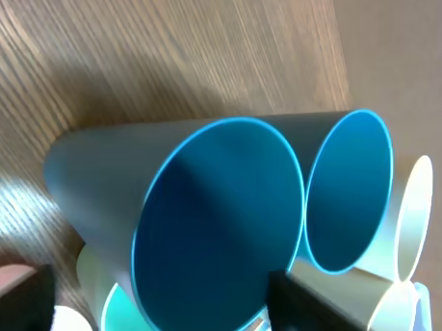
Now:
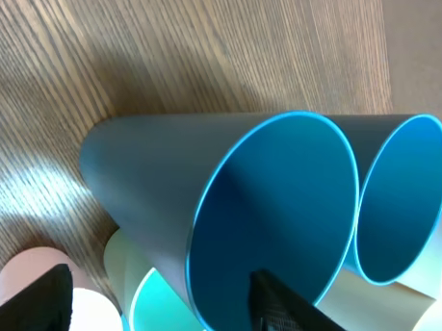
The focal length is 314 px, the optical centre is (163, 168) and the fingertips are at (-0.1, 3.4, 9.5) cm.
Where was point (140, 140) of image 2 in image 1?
[93, 153]
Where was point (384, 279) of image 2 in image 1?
[339, 268]
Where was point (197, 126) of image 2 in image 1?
[142, 137]
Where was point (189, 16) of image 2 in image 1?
[144, 24]
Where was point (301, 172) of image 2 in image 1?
[251, 173]
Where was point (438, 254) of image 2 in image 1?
[389, 238]
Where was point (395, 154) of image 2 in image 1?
[338, 149]
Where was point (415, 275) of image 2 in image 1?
[370, 260]
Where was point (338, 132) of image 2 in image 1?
[276, 133]
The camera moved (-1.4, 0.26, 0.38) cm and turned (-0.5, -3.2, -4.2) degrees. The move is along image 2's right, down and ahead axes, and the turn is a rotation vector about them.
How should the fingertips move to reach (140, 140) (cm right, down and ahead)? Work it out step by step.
In image 1: (93, 153)
Lens distortion: small
Corrected for the turn = (93, 153) rotated by (0.5, 3.2, 4.2) degrees = (113, 146)
Parallax in x = 113 - 140 = -27 px
Pixels from centre = 113 - 163 = -50 px
Depth = (focal length * move right - pixels from centre * move ahead) / parallax = (314 * (-1.4) - (-50) * 0.38) / (-27) = (-439.6 - (-19)) / (-27) = -420.6 / (-27) = 15.6 cm
Right of the camera = (x - centre x) * depth / focal length = (140 - 163) * 15.6 / 314 = -1.1 cm
Down from the camera = (y - centre y) * depth / focal length = (140 - 168) * 15.6 / 314 = -1.4 cm
Offset = (right, down, depth) - fingertips = (-1.1, -1.4, 15.6) - (-0.1, 3.4, 9.5) = (-1.0, -4.8, 6.1) cm
Is that point where the fingertips would close? no
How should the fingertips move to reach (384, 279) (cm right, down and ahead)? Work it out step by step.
In image 1: (339, 268)
Lens distortion: small
Corrected for the turn = (339, 268) rotated by (0.5, 3.2, 4.2) degrees = (354, 282)
Parallax in x = 354 - 384 = -30 px
Pixels from centre = 354 - 163 = 191 px
Depth = (focal length * move right - pixels from centre * move ahead) / parallax = (314 * (-1.4) - 191 * 0.38) / (-30) = (-439.6 - 72.58) / (-30) = -512.18 / (-30) = 17.1 cm
Right of the camera ≈ 12.2 cm
Down from the camera ≈ 6.1 cm
Offset = (right, down, depth) - fingertips = (12.2, 6.1, 17.1) - (-0.1, 3.4, 9.5) = (12.3, 2.7, 7.6) cm
Is that point where the fingertips would close? no
